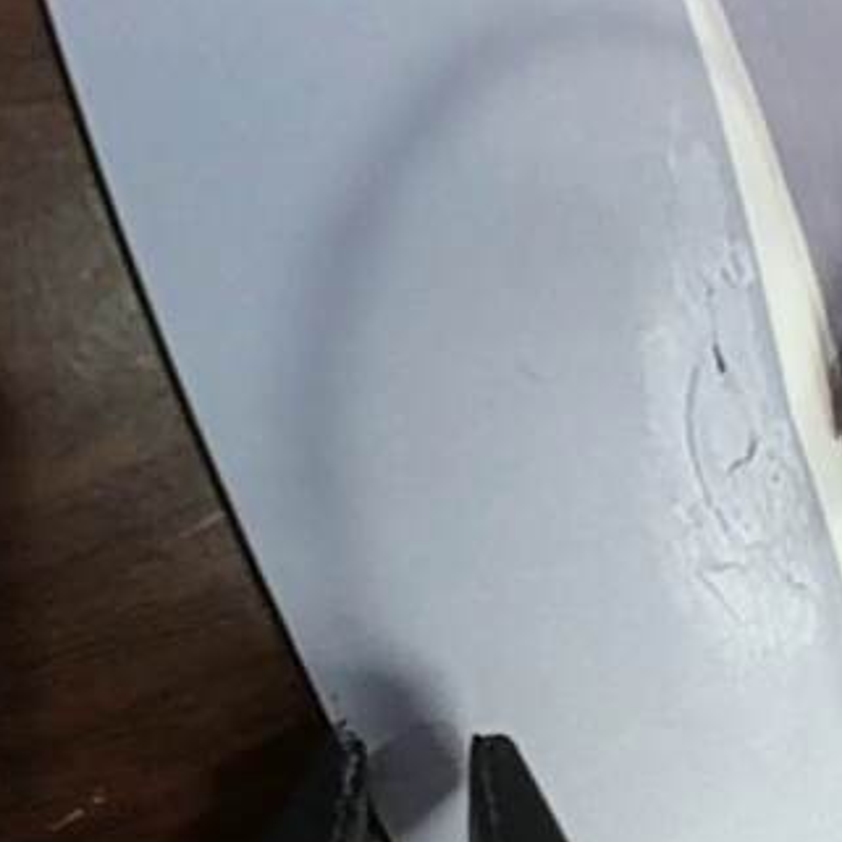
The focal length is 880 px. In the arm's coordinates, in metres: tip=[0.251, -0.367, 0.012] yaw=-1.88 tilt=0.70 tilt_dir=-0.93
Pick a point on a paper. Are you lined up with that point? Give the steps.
Paper: at (384, 59)
Going straight down, the gripper lands at: (399, 758)
Gap right in the image ≈ -0.003 m
Gap up in the image ≈ 0.085 m
Image right, in the arm's axes = (cos(yaw), sin(yaw)) = (cos(-1.88), sin(-1.88)) = (-0.304, -0.953)
Image up, in the arm's axes = (-sin(yaw), cos(yaw)) = (0.953, -0.304)
Move = gap right × image right + gap up × image up = -0.003 × (-0.304, -0.953) + 0.085 × (0.953, -0.304) = (0.082, -0.023) m
Goal = tip + move = (0.251, -0.367) + (0.082, -0.023) = (0.333, -0.390) m
Length of the move = √(0.082² + (-0.023)²) = 0.085 m
Lined up (within 0.02 m)? 0.085 ≥ 0.02, so no
